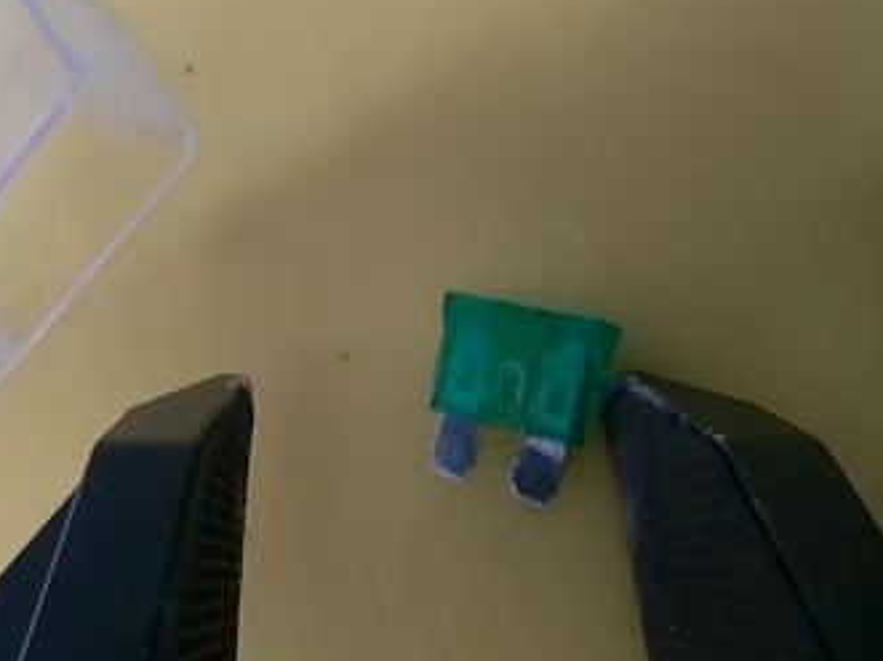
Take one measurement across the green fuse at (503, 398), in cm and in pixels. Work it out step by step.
Physical span ≈ 1.5 cm
Edges: (436, 386), (591, 415)
Span in the image = √((591 - 436)² + (415 - 386)²) = 158 px
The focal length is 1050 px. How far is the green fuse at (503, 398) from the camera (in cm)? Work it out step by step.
Distance = focal length · physical span / span in the image = 1050 · 1.5 / 158 = 10.0 cm
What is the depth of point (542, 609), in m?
0.098
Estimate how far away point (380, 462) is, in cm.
11.2
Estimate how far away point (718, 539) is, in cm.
7.1
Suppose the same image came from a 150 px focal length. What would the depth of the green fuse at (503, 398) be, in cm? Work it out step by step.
Distance = focal length · physical span / span in the image = 150 · 1.5 / 158 = 1.4 cm
